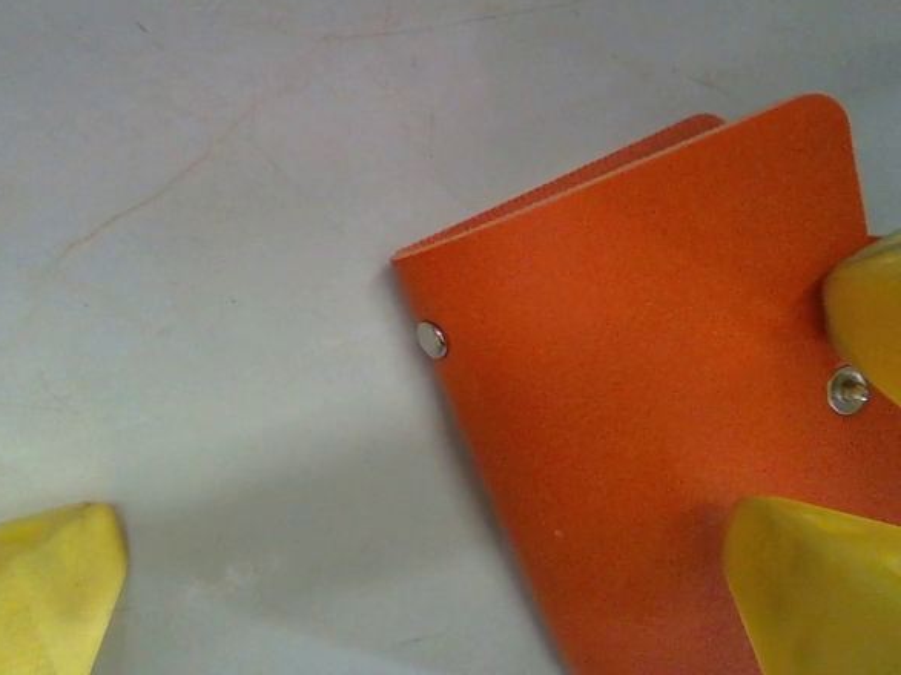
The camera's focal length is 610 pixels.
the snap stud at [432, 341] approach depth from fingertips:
0.013 meters
